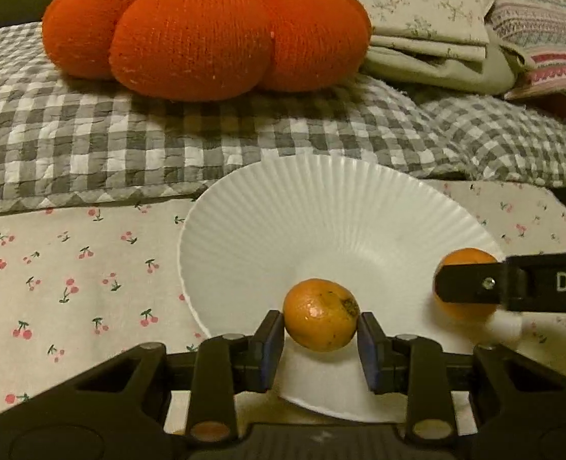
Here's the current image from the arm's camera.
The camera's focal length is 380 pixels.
Estimate depth: the spot at pixel column 452, row 100. Use cm. Just the number.
48.4
Judge whether the spot at pixel column 500, row 281 lies more than 17 cm away from the camera.
No.
Order the spot at pixel column 496, row 108 and the spot at pixel column 182, row 247 by distance to the camera: which is closest?
spot at pixel column 182, row 247
